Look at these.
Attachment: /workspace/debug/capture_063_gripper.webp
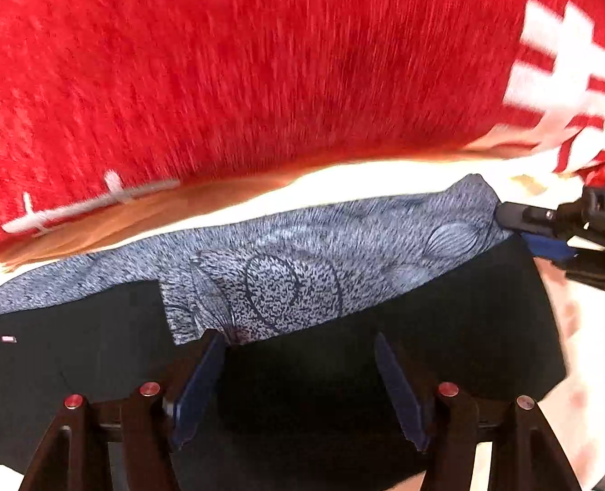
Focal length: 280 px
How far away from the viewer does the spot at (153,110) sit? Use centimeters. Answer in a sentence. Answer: The spot at (153,110) lies at roughly 10.6 cm from the camera.
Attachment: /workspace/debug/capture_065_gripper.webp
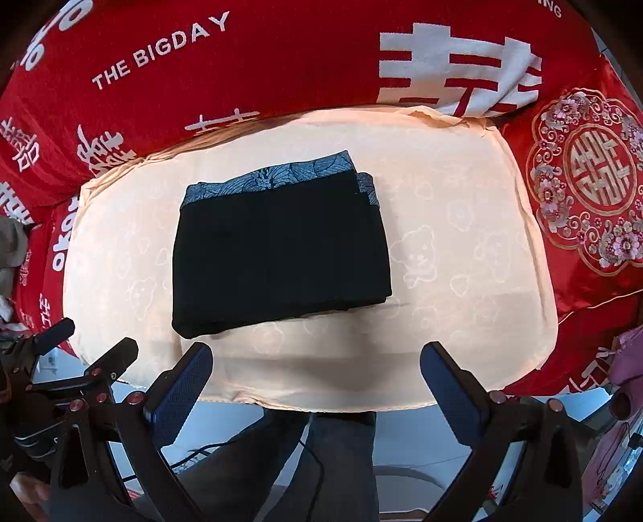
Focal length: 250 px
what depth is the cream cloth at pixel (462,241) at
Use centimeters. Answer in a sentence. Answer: The camera's distance to the cream cloth at pixel (462,241) comes out to 31.5 cm.
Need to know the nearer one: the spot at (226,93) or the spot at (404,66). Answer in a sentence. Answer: Looking at the spot at (226,93) and the spot at (404,66), what sits nearer the lens is the spot at (404,66).
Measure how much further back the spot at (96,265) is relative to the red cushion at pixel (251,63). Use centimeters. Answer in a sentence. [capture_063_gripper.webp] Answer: With the red cushion at pixel (251,63) set to zero depth, the spot at (96,265) sits at 5.0 cm.
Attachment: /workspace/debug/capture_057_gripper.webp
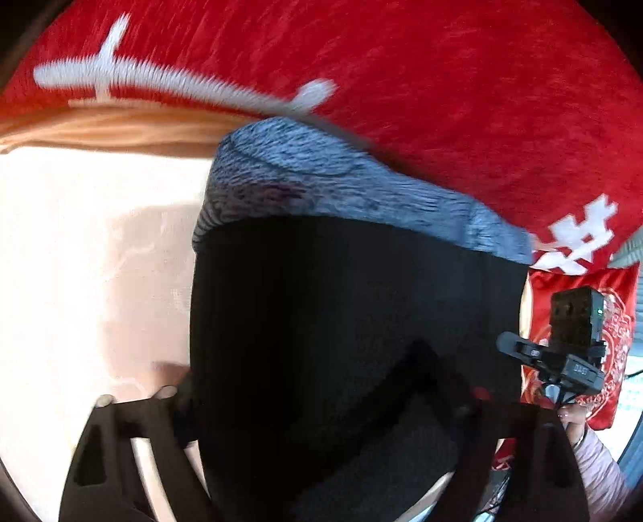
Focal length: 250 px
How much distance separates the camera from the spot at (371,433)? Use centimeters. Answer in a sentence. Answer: From where the picture was taken, the spot at (371,433) is about 8.1 cm away.
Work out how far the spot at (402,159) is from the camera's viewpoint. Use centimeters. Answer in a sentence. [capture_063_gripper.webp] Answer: From where the picture was taken, the spot at (402,159) is about 19.7 cm away.
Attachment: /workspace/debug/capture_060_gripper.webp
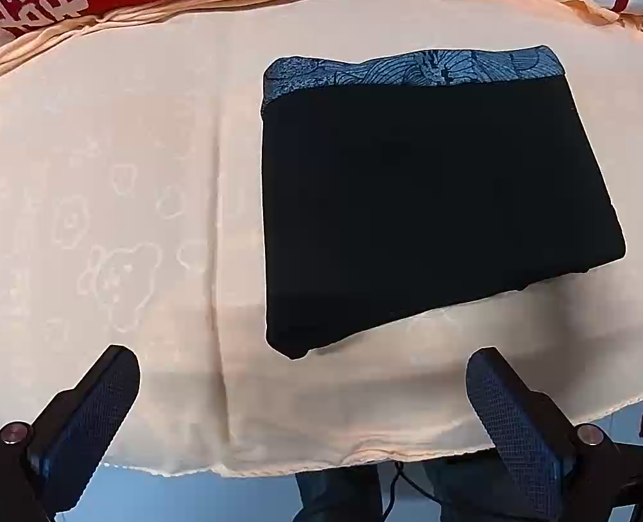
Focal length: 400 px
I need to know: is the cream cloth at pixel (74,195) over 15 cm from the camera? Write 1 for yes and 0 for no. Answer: 1
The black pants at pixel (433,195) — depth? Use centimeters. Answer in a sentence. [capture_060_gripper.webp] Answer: The black pants at pixel (433,195) sit 25.3 cm from the camera.
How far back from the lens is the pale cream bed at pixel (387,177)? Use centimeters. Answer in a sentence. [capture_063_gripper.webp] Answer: Looking through the camera, the pale cream bed at pixel (387,177) is about 19.3 cm away.
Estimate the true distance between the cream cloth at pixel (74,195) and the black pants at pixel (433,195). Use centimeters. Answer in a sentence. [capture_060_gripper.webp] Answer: The segment joining the cream cloth at pixel (74,195) and the black pants at pixel (433,195) has a length of 33.3 cm.
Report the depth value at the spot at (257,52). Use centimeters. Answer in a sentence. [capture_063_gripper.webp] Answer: By my estimate, the spot at (257,52) is 9.8 cm from the camera.
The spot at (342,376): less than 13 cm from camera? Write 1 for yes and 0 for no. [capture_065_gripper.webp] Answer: 0
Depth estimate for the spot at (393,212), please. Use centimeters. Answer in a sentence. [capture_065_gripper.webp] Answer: The estimated depth of the spot at (393,212) from the camera is 33.8 cm.
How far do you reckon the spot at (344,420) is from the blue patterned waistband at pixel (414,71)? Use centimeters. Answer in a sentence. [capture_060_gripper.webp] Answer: Taking depth into account, the spot at (344,420) and the blue patterned waistband at pixel (414,71) are 28.8 cm apart.
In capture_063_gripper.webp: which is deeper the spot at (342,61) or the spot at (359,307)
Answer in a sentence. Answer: Between the spot at (342,61) and the spot at (359,307), the more distant from the lens is the spot at (359,307).
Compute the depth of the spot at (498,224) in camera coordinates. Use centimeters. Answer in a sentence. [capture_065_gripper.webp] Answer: The z-distance from the camera to the spot at (498,224) is 31.1 cm.
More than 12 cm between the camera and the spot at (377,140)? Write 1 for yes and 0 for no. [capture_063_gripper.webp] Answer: 1
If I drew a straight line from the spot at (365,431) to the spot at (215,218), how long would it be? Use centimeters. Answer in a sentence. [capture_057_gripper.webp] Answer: Taking depth into account, the spot at (365,431) and the spot at (215,218) are 10.1 cm apart.
